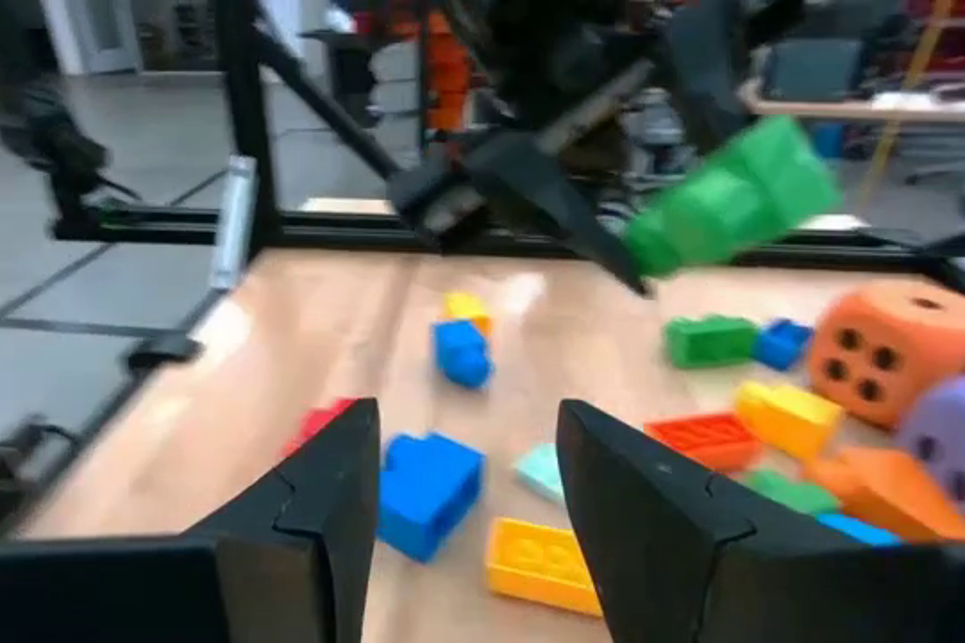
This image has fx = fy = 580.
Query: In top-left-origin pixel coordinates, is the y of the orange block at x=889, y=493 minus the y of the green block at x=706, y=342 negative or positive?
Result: positive
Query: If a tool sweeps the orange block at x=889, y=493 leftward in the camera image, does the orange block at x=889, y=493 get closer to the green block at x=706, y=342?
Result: yes
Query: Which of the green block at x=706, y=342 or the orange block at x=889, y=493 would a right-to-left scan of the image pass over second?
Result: the green block
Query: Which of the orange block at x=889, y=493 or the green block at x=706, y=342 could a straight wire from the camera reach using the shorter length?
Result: the orange block
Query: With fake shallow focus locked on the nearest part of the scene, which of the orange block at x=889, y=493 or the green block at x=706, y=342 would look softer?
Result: the green block
